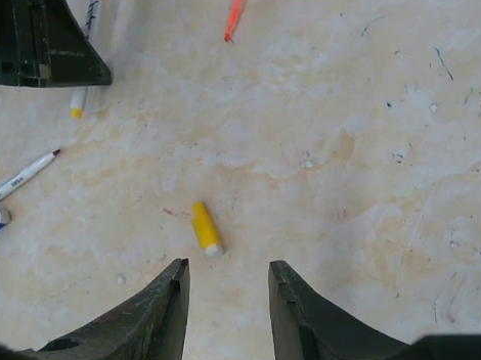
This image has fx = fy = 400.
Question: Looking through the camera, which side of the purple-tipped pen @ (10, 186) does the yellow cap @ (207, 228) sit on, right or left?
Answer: right

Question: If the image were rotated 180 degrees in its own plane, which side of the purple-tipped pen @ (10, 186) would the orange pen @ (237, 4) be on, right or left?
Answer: left

